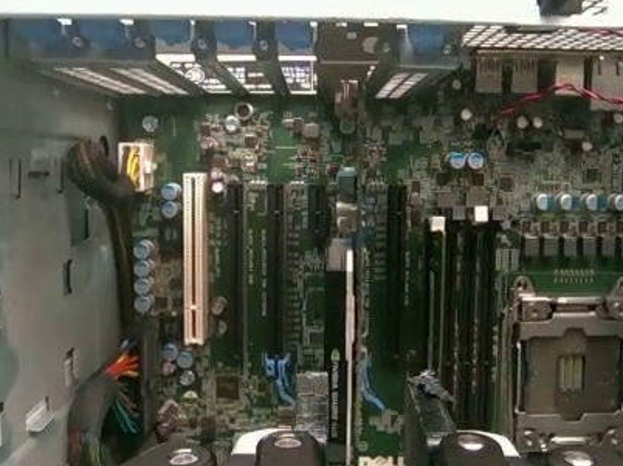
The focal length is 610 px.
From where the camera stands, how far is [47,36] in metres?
0.20

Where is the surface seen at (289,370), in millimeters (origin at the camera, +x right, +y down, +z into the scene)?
(-11, 72, 322)

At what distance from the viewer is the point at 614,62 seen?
0.28 metres

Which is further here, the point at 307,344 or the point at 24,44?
the point at 307,344

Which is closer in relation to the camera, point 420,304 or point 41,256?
point 41,256

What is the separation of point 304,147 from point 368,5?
0.510 ft

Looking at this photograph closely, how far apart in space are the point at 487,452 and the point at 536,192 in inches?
9.12

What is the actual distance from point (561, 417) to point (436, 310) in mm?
91

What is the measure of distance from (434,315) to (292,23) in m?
0.18

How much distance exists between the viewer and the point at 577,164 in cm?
31.1

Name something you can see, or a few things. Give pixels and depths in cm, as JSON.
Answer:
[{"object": "motherboard", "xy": [465, 212], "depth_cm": 30.5}]

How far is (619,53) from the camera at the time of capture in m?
0.27

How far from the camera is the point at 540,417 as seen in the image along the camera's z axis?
1.056 ft

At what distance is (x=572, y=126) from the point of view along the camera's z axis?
1.012ft

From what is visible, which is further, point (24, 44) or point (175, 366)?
point (175, 366)

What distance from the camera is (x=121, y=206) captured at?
30.6 centimetres

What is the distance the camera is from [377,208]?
31.5cm

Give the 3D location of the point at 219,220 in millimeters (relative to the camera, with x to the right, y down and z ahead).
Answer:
(-47, -7, 316)
